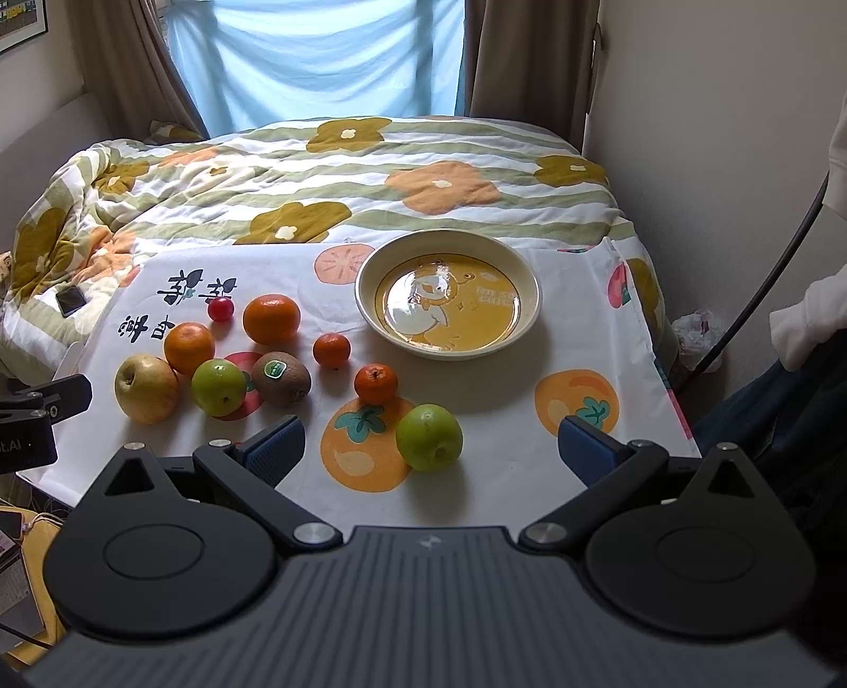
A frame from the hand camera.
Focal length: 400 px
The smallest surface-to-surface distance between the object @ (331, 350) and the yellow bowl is 32 mm.
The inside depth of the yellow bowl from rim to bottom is 29 mm.
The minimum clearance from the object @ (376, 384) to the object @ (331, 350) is 28 mm.
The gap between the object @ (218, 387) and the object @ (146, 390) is 21 mm.
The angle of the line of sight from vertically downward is 38 deg.
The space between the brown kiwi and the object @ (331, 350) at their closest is 19 mm.
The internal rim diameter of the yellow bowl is 188 mm.
